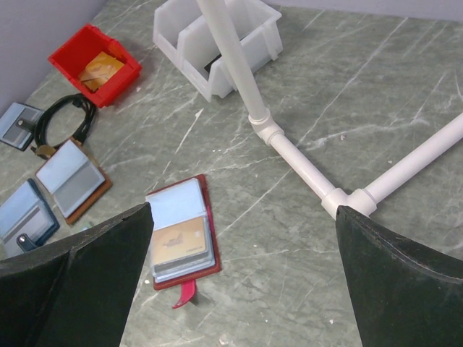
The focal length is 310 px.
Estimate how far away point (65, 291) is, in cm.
8.1
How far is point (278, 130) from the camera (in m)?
0.471
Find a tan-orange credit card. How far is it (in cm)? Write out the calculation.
Pixel: (179, 240)
Edges: (173, 224), (182, 257)
Size in pixels = √((182 − 173)² + (257 − 224)²) = 34 px
Real size ≈ 5.3 cm
Depth = focal length × real size ÷ size in pixels = 310 × 5.3 ÷ 34 = 48.3 cm
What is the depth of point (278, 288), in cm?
40.2
